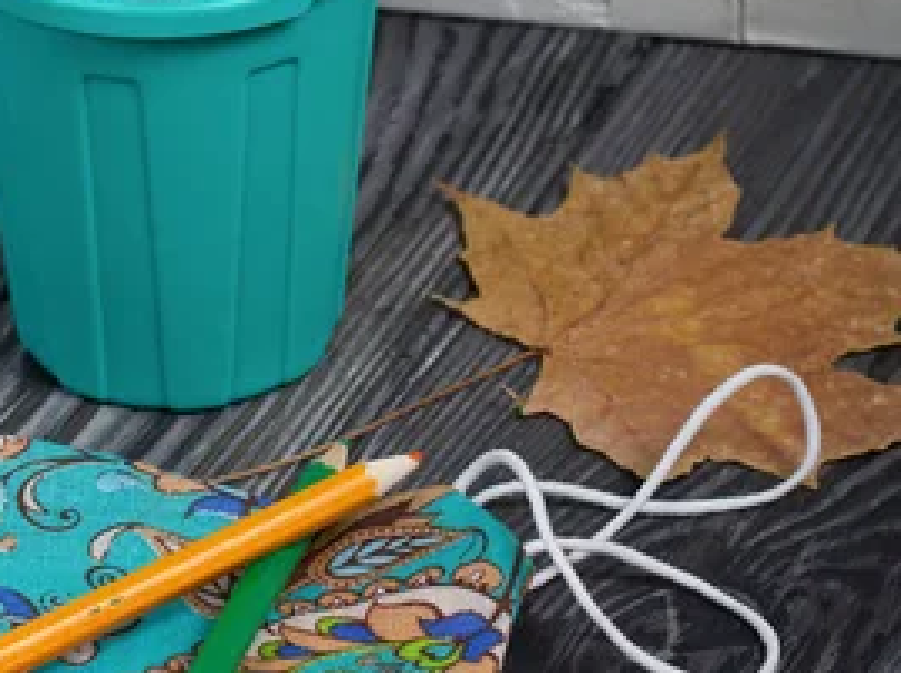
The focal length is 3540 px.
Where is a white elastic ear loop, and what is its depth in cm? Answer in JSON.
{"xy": [641, 503], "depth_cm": 61.9}
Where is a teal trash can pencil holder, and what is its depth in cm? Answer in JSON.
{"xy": [122, 88], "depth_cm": 62.1}
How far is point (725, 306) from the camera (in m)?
0.673
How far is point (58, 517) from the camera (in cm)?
61.7
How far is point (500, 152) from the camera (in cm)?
74.0
